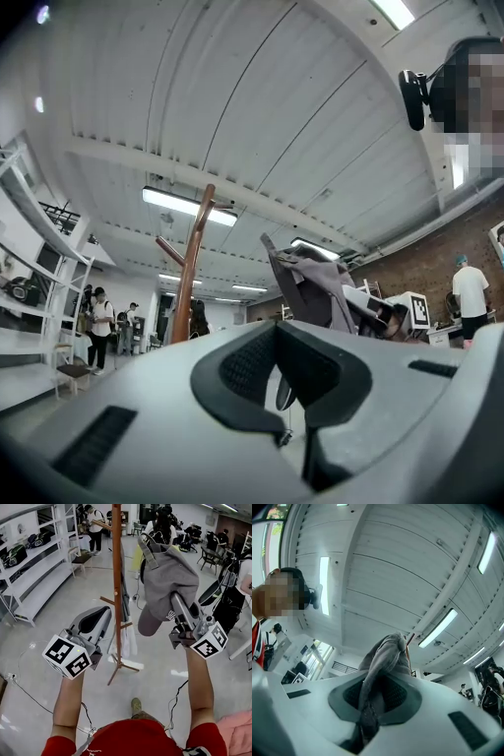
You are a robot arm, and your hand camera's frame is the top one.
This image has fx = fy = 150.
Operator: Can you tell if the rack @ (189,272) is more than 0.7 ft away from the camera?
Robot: Yes
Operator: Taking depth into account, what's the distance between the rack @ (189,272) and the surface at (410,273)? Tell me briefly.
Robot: Straight line: 12.4 ft.
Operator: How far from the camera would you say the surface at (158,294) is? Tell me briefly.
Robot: Depth: 17.9 ft.
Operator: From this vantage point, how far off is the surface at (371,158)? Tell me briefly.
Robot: The camera is 4.1 ft from the surface at (371,158).
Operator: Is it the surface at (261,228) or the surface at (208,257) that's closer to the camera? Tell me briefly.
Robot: Going with the surface at (261,228).
